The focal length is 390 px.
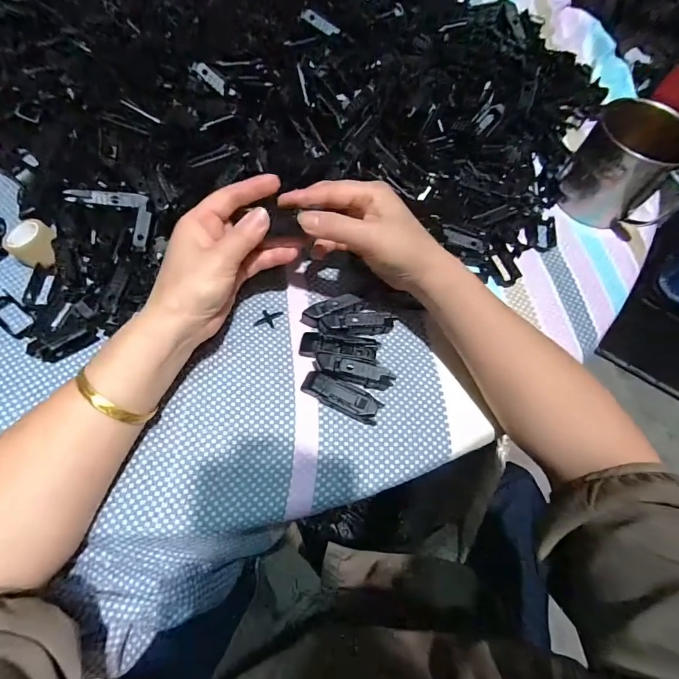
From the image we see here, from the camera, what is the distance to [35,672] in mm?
201

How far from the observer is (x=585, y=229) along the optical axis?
16.65 inches

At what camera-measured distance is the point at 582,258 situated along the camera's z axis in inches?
16.20

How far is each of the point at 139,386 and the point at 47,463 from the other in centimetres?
7.7

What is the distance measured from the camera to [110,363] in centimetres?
24.8

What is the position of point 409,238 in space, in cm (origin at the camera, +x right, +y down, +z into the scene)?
(5.2, -7.4, 28.4)

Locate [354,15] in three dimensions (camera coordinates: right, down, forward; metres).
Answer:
(0.017, -0.373, 0.446)

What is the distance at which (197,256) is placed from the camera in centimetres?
25.5

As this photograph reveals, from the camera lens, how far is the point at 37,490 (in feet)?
0.810

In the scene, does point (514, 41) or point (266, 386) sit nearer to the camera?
point (266, 386)

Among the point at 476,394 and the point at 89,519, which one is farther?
the point at 476,394

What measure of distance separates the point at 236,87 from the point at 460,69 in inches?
10.19

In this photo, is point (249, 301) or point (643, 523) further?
point (249, 301)

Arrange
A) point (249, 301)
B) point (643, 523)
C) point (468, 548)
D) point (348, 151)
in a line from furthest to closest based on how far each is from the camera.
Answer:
point (468, 548) → point (348, 151) → point (249, 301) → point (643, 523)

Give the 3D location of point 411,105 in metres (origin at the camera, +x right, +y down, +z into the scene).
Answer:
(0.077, -0.250, 0.413)

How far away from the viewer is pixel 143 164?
374 millimetres

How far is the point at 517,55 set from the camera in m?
0.470

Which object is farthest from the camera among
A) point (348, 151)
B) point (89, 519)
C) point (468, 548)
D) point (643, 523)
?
point (468, 548)

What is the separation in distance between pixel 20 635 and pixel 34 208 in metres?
0.340

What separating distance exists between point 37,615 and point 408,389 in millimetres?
275

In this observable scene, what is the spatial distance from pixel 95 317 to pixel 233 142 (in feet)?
0.677

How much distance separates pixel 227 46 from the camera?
402mm

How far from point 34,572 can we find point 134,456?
0.084m
